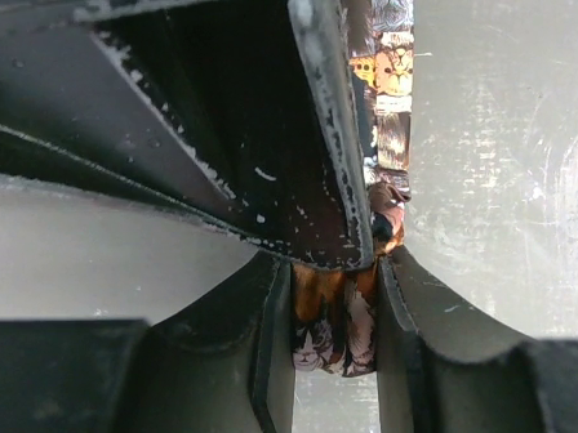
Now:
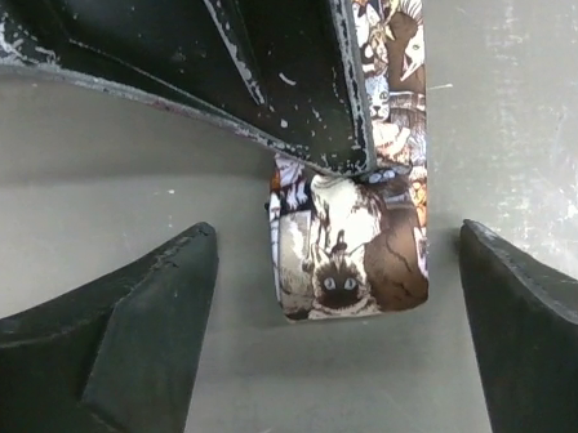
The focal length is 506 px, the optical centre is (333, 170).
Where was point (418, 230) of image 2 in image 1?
moved
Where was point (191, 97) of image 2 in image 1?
moved
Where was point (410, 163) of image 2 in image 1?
moved
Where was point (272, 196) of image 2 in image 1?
moved
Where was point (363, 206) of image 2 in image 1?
moved
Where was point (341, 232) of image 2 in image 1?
moved
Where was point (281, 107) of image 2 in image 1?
moved
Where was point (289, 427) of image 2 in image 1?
hidden
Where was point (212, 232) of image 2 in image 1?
moved
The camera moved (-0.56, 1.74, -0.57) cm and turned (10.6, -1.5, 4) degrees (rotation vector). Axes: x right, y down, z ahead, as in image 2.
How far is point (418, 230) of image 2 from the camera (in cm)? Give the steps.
In image 1: it moved, so can't triangulate
Depth ≈ 12.6 cm
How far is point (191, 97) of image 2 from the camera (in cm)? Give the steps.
In image 1: it moved, so can't triangulate
Depth ≈ 10.7 cm
